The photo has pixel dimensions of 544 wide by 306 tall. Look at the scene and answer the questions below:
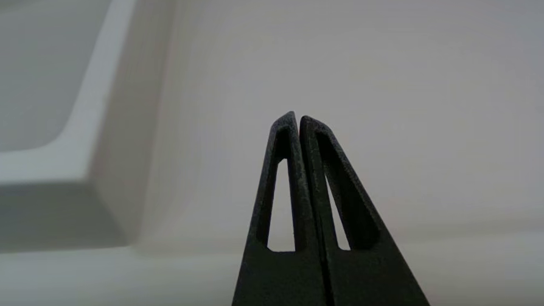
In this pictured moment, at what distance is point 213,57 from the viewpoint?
0.990 feet

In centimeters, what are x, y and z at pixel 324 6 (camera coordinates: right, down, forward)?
(4.5, -12.6, 33.4)

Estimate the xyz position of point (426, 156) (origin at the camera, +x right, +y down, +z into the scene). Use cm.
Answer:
(9.5, 0.2, 24.0)

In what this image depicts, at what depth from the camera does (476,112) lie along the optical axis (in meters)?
0.26

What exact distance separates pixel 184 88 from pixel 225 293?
156mm

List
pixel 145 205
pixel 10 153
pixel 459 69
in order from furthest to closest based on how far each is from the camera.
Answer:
pixel 459 69
pixel 145 205
pixel 10 153

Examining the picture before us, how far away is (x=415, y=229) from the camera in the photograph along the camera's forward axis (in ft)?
0.70

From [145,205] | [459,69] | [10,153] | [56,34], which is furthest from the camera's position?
[56,34]

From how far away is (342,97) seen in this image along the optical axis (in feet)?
0.89

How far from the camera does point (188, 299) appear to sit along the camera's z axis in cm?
18.4

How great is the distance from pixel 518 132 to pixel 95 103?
248mm

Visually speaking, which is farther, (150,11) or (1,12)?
(1,12)

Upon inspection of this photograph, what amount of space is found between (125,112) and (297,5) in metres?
0.20

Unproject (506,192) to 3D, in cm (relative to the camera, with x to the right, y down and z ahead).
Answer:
(13.4, 2.3, 22.3)

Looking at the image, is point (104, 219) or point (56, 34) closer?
point (104, 219)

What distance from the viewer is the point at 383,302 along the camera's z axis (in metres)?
0.07

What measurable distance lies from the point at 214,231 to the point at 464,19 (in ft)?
0.86

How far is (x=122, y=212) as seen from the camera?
195mm

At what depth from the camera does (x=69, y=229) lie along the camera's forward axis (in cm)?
18.5

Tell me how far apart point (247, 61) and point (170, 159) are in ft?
0.33

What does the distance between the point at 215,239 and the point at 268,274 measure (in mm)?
143

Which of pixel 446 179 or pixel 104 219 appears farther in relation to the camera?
pixel 446 179

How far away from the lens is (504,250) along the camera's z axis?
193 millimetres
